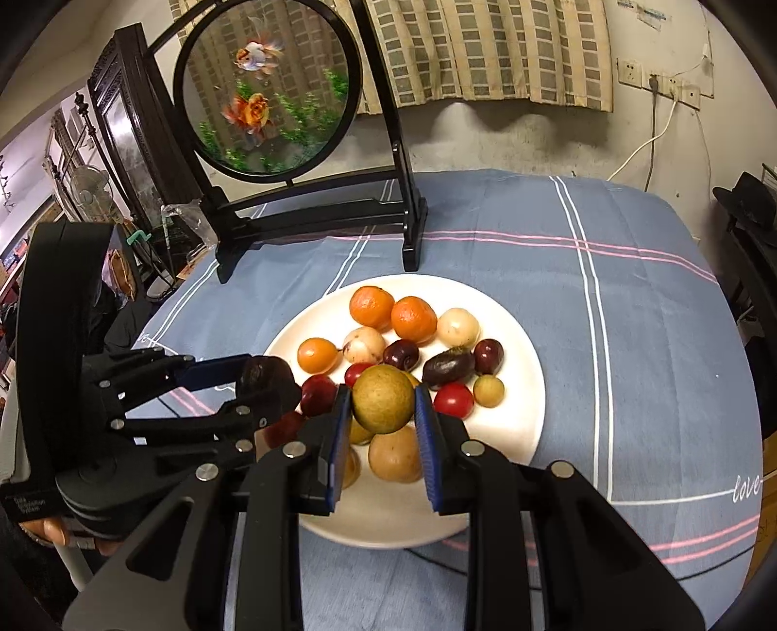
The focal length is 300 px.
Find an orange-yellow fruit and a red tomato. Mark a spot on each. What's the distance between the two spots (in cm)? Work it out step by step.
Orange-yellow fruit: at (370, 305), depth ≈ 27.9 cm
Red tomato: at (454, 399), depth ≈ 21.3 cm
Difference in the image plane ≈ 9.8 cm
Depth difference = 27.9 - 21.3 = 6.6 cm
Straight-line distance = √(difference in the image plane² + depth difference²) = √(9.8² + 6.6²) = 11.8 cm
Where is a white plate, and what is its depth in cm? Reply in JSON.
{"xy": [376, 513], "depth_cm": 18.6}
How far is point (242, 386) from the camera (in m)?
0.164
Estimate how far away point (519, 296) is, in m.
0.285
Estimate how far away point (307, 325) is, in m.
0.306
